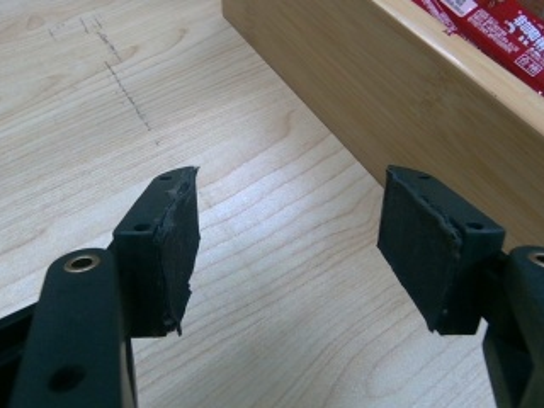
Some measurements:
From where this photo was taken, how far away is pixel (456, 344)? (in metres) The camera is 0.146 m from pixel (456, 344).
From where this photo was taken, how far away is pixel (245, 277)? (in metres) The camera is 0.156 m from pixel (245, 277).
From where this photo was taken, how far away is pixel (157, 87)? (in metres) The camera is 0.209 m from pixel (157, 87).
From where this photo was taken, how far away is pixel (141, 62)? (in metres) The camera is 0.219 m from pixel (141, 62).
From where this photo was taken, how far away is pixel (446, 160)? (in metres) The camera is 0.139 m from pixel (446, 160).
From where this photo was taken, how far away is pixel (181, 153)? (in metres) The camera is 0.186 m from pixel (181, 153).
